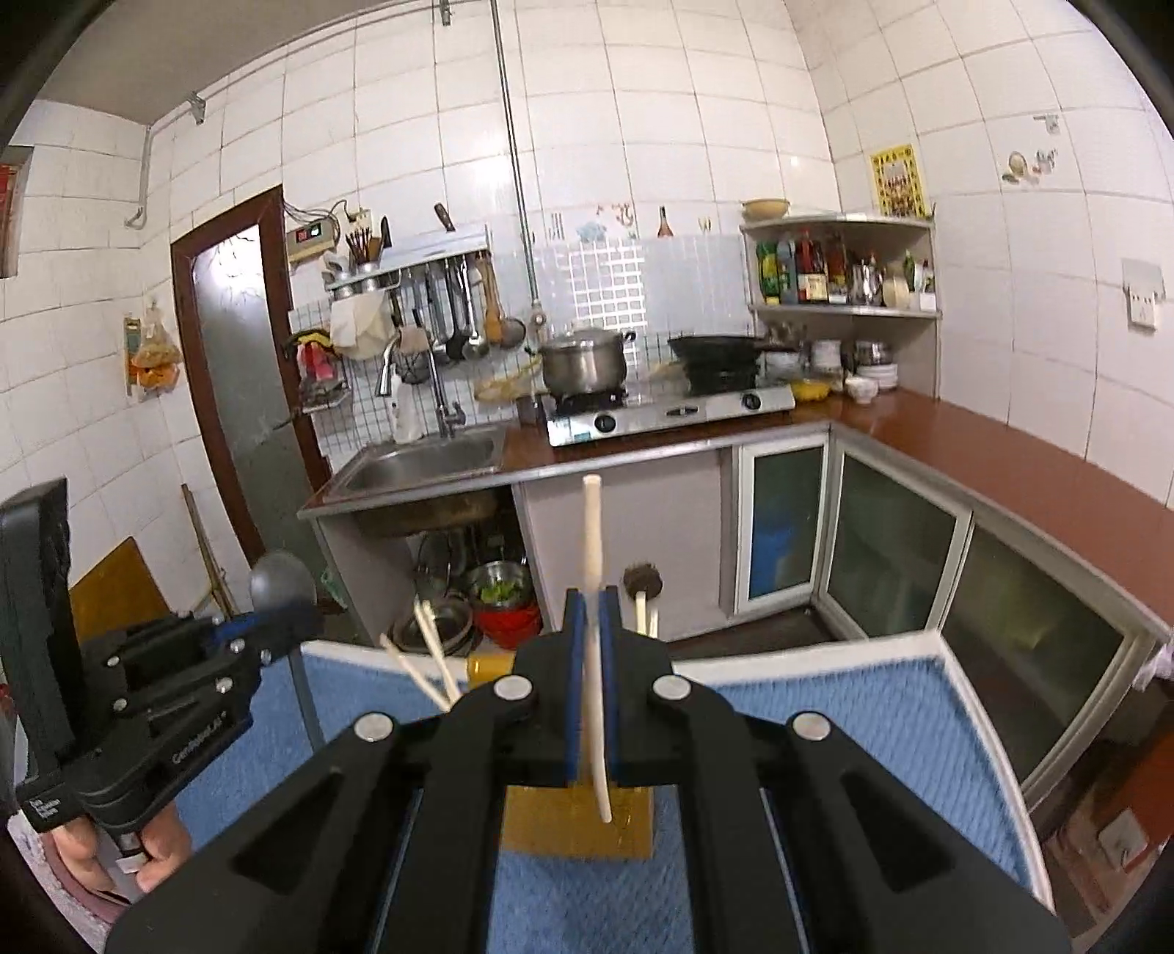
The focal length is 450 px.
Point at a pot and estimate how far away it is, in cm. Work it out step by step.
Pixel: (580, 362)
Edge pixels: (542, 366), (625, 357)
Span in the image = sqrt((625 - 542)^2 + (366 - 357)^2) = 83 px
Physical span ≈ 23.3 cm
Distance = focal length * physical span / span in the image = 450 * 23.3 / 83 = 126.3 cm
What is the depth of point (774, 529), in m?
1.285
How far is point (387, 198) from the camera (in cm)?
127.1
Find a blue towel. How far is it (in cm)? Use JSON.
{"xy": [902, 710], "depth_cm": 33.6}
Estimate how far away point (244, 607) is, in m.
1.767
